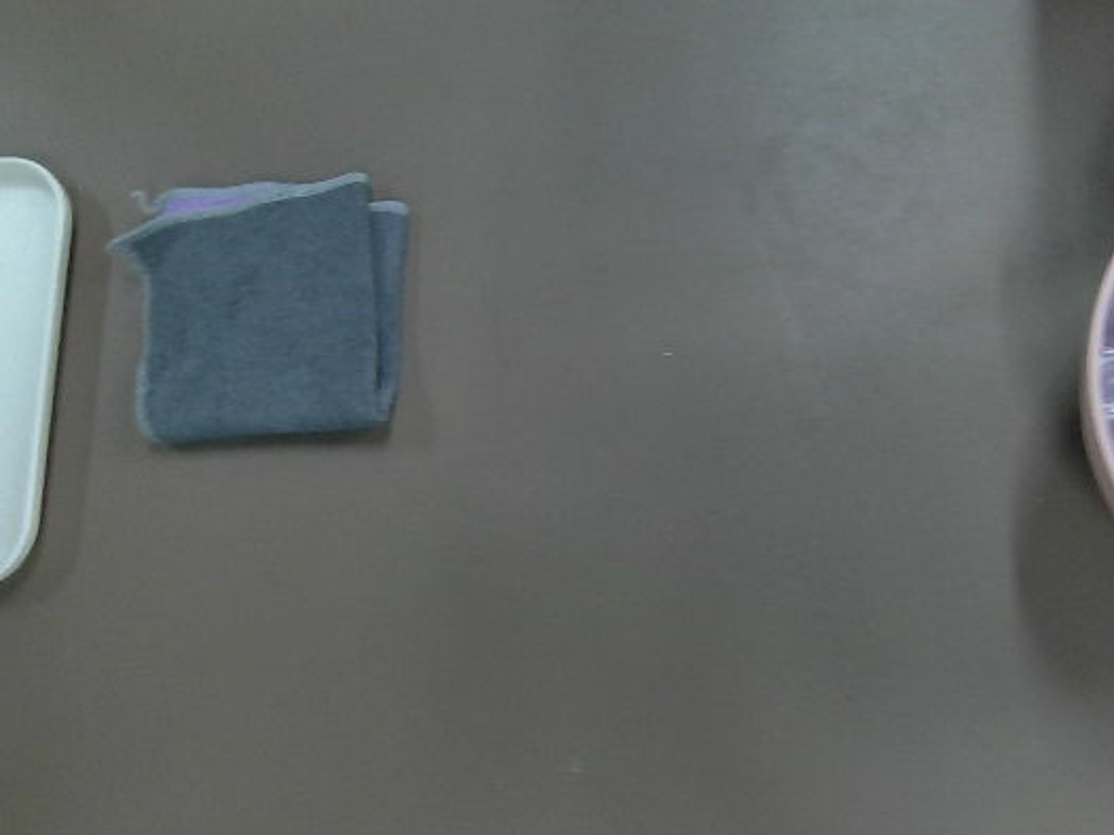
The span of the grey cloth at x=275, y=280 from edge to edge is 12.8 cm.
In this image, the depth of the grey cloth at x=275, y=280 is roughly 47.5 cm.
